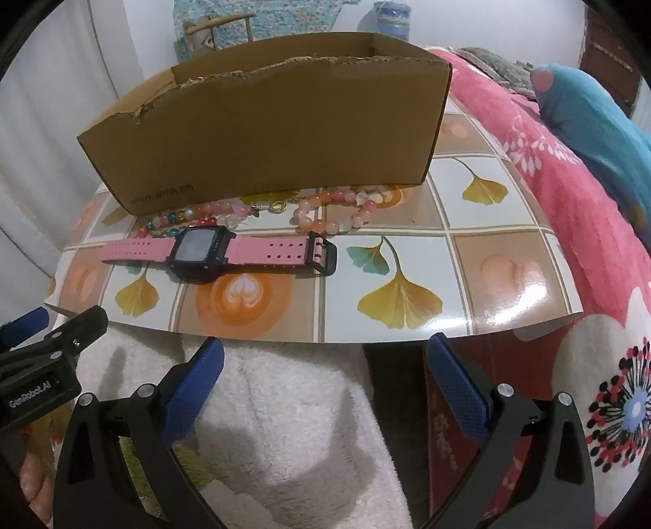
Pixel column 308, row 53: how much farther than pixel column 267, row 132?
110 mm.
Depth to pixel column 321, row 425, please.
156 mm.
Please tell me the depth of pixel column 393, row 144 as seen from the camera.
182 mm.
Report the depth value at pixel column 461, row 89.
363 mm.
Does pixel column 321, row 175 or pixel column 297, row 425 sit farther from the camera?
Pixel column 321, row 175.
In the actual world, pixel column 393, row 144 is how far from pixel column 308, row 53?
257 mm.
